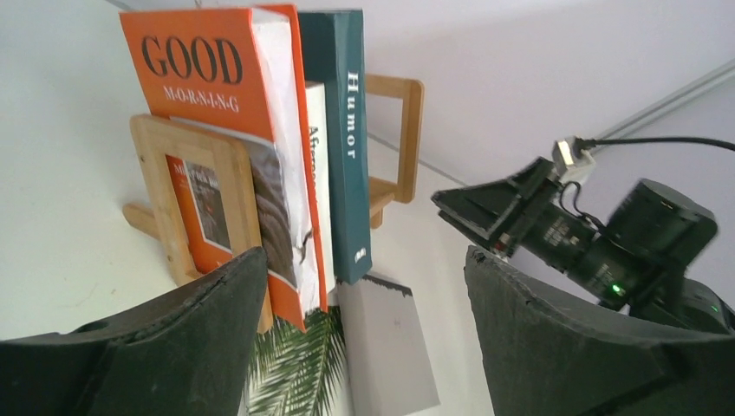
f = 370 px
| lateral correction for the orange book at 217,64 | Left |
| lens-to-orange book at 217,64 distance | 11 in |
